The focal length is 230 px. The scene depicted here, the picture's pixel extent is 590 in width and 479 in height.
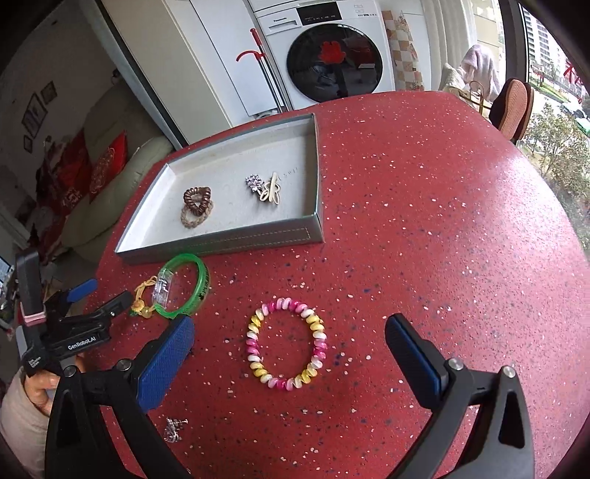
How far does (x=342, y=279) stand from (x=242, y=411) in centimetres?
13.3

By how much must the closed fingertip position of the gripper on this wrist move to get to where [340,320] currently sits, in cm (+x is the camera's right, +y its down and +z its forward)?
(3.7, 1.5, 3.2)

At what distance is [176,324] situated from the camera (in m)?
0.092

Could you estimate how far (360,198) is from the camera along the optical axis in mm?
218

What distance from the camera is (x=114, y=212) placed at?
865mm

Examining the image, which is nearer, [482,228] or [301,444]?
[301,444]

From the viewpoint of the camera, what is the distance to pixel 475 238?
152mm

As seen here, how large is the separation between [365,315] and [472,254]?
111 mm

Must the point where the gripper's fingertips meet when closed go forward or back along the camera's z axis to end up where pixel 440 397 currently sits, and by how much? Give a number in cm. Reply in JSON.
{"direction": "back", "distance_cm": 7.7}

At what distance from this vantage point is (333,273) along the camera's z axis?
0.184m

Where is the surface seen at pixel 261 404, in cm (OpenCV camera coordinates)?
(-2.0, 11.4, 14.1)

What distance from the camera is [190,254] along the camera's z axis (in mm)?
230

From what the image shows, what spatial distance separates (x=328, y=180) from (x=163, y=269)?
0.705 feet

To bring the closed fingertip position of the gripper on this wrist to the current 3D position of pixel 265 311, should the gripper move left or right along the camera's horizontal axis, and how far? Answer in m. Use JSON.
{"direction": "left", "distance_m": 0.020}

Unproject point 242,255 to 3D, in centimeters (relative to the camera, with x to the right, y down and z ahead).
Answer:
(-4.7, 0.4, 22.5)

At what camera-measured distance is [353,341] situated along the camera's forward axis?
0.149 metres

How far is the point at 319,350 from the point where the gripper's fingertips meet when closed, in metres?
0.043

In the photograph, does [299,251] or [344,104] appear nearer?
[299,251]

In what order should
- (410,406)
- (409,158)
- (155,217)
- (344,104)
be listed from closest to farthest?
(410,406) < (409,158) < (155,217) < (344,104)

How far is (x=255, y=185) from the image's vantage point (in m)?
0.260

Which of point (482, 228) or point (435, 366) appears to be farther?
point (482, 228)

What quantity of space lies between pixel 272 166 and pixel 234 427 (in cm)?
29.7

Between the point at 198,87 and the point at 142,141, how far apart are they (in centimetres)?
62.6

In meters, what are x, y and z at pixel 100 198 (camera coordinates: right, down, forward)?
(-1.016, -0.288, 0.881)

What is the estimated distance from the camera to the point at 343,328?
15.7 centimetres

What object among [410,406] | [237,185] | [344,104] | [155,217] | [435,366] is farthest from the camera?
[344,104]

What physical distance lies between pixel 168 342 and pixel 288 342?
0.336 feet
